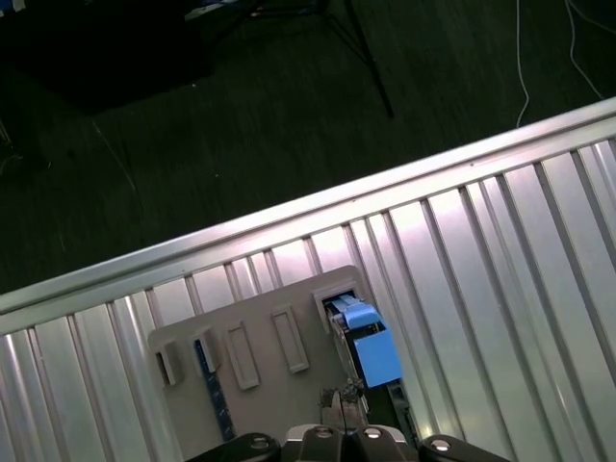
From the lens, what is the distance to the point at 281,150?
113.8 cm

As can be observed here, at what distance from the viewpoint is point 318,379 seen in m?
0.35

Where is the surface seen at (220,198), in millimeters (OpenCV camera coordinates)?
(-258, -108, 1132)

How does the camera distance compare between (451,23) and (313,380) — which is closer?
(313,380)

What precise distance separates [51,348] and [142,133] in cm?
94.7

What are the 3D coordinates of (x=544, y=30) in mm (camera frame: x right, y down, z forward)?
(726, -629, 1156)

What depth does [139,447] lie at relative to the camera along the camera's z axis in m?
0.35

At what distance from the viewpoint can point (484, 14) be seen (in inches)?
45.73

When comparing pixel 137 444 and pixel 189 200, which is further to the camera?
pixel 189 200

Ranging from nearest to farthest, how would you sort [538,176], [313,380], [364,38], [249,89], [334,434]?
[334,434]
[313,380]
[538,176]
[364,38]
[249,89]

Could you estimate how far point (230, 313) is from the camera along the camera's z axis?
0.35 meters

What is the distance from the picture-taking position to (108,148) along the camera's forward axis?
1158mm

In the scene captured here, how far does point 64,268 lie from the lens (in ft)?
3.73

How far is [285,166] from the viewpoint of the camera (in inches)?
44.58

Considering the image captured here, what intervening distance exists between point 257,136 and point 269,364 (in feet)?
2.98

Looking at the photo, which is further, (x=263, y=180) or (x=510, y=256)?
(x=263, y=180)

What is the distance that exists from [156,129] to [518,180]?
1.07 meters

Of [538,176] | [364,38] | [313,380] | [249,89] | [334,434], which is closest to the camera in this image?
[334,434]

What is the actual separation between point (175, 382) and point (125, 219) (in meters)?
0.94

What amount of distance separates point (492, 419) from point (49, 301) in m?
0.43

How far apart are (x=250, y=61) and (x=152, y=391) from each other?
3.487 ft

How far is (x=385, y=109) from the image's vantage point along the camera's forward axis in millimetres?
1144

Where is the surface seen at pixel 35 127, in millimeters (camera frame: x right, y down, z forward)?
(-840, -332, 1160)
